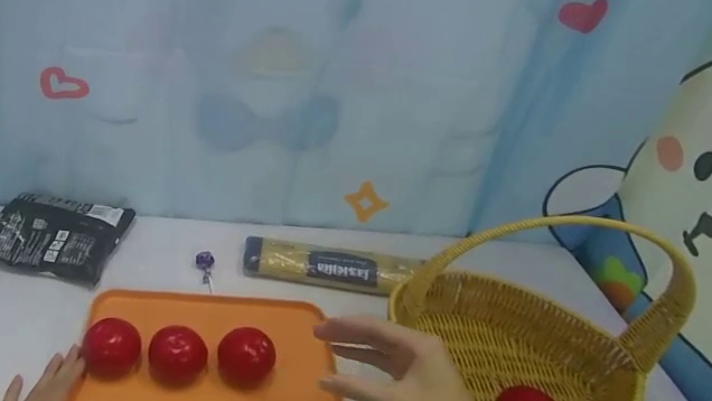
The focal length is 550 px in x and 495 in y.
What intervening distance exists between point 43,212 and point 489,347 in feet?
2.083

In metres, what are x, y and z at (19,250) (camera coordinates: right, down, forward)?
(-0.458, 0.086, 0.689)

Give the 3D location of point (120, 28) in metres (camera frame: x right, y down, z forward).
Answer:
(-0.295, -0.244, 0.638)

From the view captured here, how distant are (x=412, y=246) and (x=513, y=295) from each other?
174 millimetres

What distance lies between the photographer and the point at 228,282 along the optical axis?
78.1 centimetres

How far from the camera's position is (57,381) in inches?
22.75

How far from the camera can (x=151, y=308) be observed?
0.679m

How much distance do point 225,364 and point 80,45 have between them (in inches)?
18.76

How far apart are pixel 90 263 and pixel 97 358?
16.3cm

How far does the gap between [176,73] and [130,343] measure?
385 millimetres

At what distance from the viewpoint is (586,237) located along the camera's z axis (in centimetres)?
105.7

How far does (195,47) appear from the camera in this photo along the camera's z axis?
0.678m

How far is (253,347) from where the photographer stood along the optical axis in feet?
2.116

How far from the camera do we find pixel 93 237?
2.414 ft

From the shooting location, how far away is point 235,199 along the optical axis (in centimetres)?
87.4

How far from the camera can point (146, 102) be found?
0.724 m

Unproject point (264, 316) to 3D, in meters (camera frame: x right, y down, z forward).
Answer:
(-0.117, 0.163, 0.718)

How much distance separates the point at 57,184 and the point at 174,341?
0.355 metres

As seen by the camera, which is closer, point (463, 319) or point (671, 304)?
point (671, 304)
